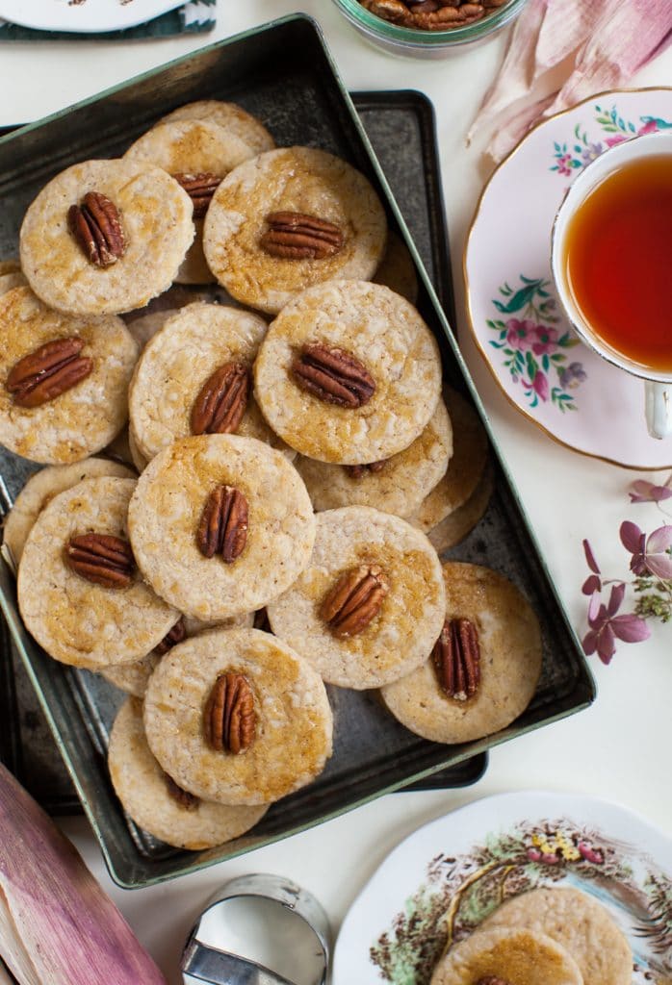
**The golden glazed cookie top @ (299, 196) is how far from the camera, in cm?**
50.6 centimeters

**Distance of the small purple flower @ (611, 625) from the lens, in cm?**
52.9 centimeters

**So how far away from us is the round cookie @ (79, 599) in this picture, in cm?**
50.1 centimeters

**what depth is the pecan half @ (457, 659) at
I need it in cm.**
50.9 centimeters

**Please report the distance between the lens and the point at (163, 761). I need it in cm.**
50.4 centimeters

